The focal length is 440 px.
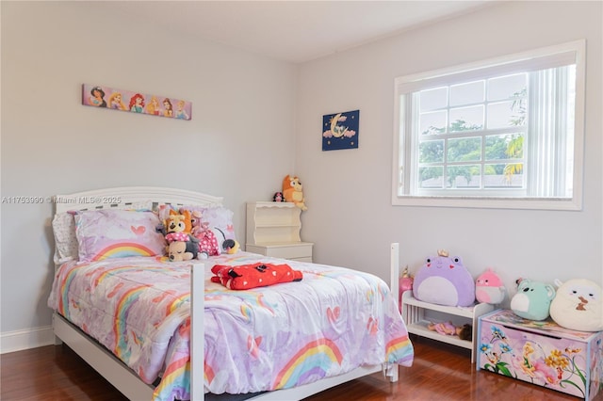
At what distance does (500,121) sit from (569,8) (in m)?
0.81

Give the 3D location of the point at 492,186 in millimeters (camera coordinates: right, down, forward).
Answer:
(1416, -101, 3242)

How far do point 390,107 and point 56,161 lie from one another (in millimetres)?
2676

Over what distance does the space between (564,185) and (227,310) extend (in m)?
2.36

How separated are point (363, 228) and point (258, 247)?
0.99 metres

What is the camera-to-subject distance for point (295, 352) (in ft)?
6.68

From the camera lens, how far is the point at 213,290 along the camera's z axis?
212 cm

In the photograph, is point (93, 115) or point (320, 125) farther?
point (320, 125)

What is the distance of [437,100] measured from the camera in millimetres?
3566

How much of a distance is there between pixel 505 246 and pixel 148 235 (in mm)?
2565

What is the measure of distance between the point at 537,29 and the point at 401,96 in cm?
111

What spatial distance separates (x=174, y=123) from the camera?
378cm

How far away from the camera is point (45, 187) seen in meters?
3.11

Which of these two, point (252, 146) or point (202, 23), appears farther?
point (252, 146)

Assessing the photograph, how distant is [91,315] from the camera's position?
2418 mm

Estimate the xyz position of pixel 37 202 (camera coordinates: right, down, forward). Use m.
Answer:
(-1.86, 0.02, 3.07)

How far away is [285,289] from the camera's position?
2178 mm

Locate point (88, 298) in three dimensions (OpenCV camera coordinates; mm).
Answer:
(-1213, 559, 2482)

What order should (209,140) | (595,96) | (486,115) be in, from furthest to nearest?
(209,140)
(486,115)
(595,96)

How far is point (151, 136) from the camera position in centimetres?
363

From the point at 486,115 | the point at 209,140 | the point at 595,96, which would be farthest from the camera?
the point at 209,140

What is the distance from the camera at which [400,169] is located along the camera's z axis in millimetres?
3746

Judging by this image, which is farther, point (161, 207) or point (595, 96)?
point (161, 207)
